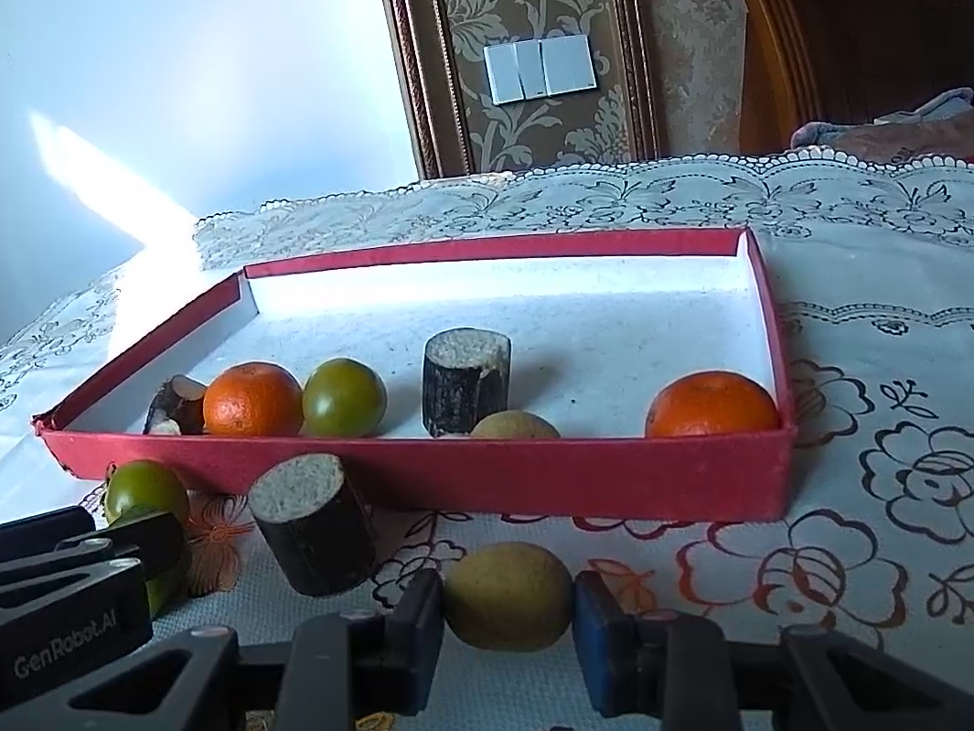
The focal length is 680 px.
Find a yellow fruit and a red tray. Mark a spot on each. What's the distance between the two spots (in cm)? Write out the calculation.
Yellow fruit: at (508, 596), depth ≈ 13.3 cm
Red tray: at (433, 474), depth ≈ 21.6 cm
Gap in the image plane ≈ 2.9 cm
Depth gap = 21.6 - 13.3 = 8.3 cm
Distance = sqrt(gap in the image plane^2 + depth gap^2) = sqrt(2.9^2 + 8.3^2) = 8.8 cm
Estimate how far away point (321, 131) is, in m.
0.881
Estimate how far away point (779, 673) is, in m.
0.081
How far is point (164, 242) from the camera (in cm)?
73.0
